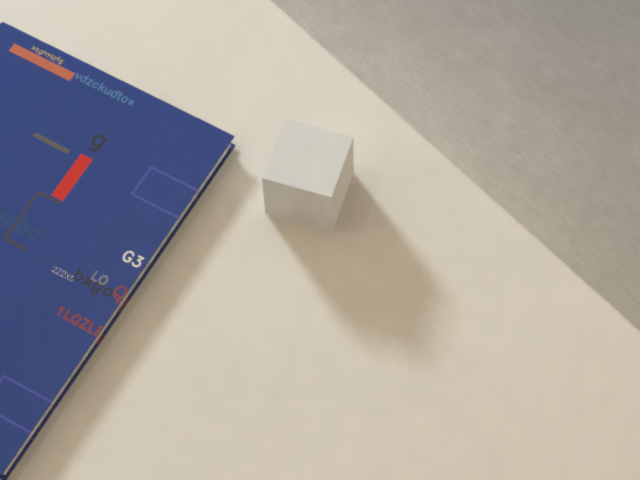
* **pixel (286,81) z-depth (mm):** 932
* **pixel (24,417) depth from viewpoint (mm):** 843
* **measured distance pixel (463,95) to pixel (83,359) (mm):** 1119
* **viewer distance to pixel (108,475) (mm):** 841
